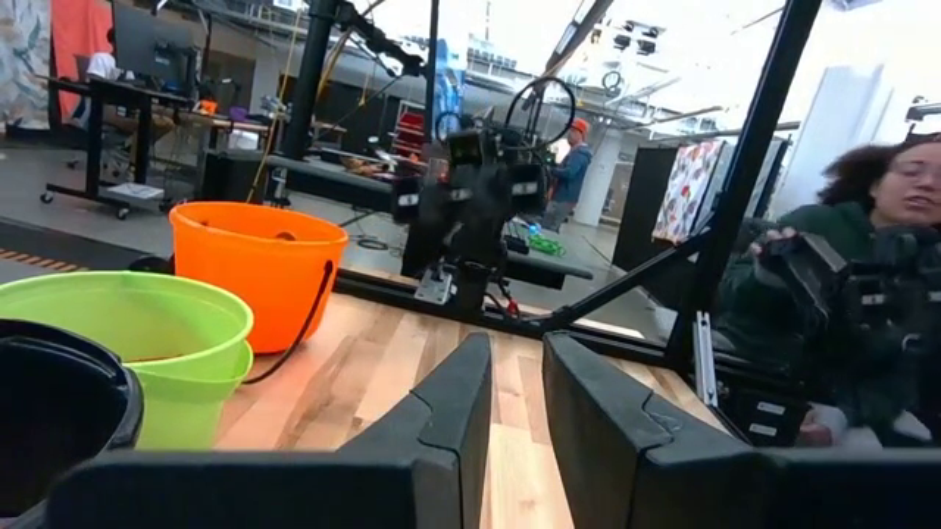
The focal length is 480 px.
What's the left-right separation from the fingertips to the orange bucket at column 253, row 249 in millimeters? Left by 219 millimetres.
how do i move the hand so it points straight at the black bucket at column 69, row 390, left/right and up/down
Measure in millimeters. Left by 194 millimetres, down by 69 millimetres.
what's the side-to-side gap from the fingers to the lime green bucket at column 168, row 321
Measure in millimeters. Left by 246 millimetres.
distance camera the lime green bucket at column 168, row 321
Measure in millimeters. Roughly 362 millimetres.
